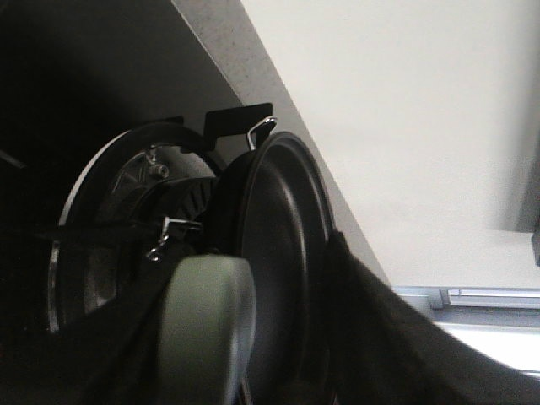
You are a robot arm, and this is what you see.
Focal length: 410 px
Q1. Determine whether pixel [352, 278] is located at a distance greater than 24 cm from the camera.
[1] Yes [2] No
A1. [2] No

Q2. Is pixel [234, 69] nearer than 58 cm to the camera or not?
[1] No [2] Yes
A2. [2] Yes

Q3. How far back is pixel [261, 19] relative to pixel [204, 158], as seen by the camera?
[1] 13.2 cm [2] 6.4 cm [3] 3.1 cm [4] 27.4 cm
A3. [1] 13.2 cm

Q4. Which has the larger distance to the camera, pixel [276, 377] or pixel [306, 110]?
[1] pixel [276, 377] [2] pixel [306, 110]
A4. [2] pixel [306, 110]

Q5. Determine the distance from pixel [306, 110] to pixel [348, 271].
[1] 24.1 cm [2] 45.9 cm
A5. [2] 45.9 cm

Q6. Range to pixel [348, 271]?
[1] 7.2 cm [2] 10.3 cm
A6. [2] 10.3 cm

Q7. Please give distance of pixel [261, 19] from pixel [352, 278].
[1] 70.4 cm [2] 20.1 cm [3] 131.7 cm [4] 37.6 cm
A7. [4] 37.6 cm

